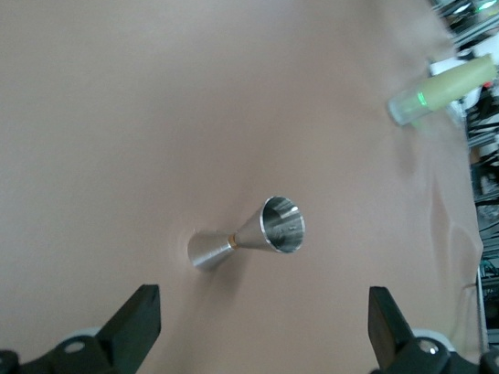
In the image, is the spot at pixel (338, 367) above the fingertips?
No.
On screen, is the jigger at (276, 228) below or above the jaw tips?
In the 2D image, the jigger at (276, 228) is above the jaw tips.
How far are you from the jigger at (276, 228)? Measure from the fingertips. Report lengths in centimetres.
13.7 cm away.
